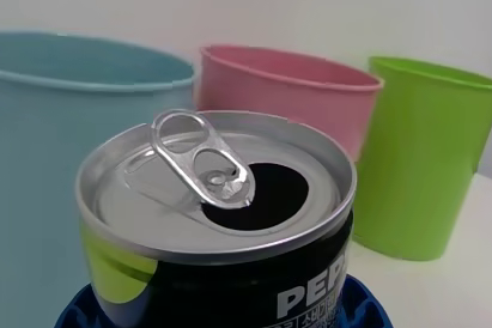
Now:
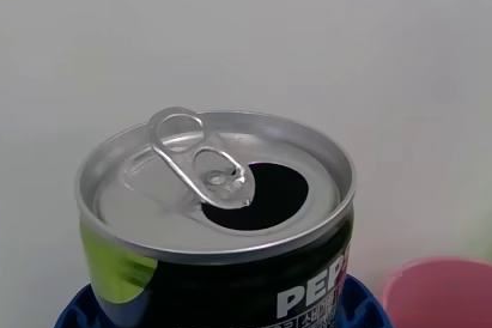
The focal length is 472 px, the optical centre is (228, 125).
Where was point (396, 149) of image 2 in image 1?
out of view
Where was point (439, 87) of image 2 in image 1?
out of view
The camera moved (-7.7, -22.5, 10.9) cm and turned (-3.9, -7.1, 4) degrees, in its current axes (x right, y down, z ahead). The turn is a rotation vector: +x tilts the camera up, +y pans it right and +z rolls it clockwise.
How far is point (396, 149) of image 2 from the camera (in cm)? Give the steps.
Same point in image 1: out of view, so can't triangulate
Estimated depth ≈ 34.9 cm
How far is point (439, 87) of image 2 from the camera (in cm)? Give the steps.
Same point in image 1: out of view, so can't triangulate
Estimated depth ≈ 34.9 cm
